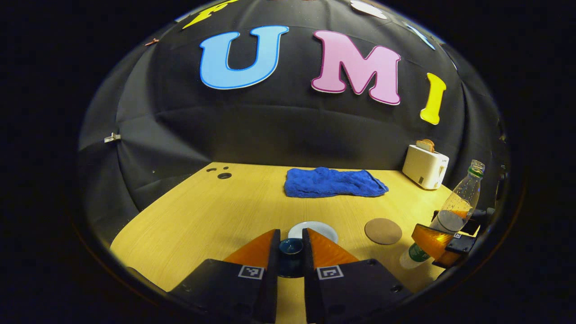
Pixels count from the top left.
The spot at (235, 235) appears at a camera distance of 23.8 cm.
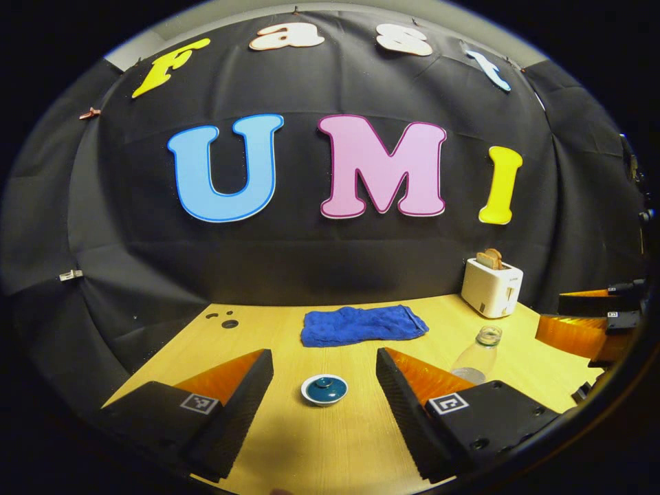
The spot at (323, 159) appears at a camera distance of 50.6 cm.
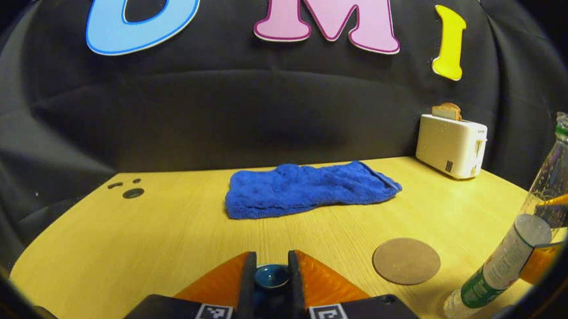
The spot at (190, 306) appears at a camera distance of 5.9 cm.
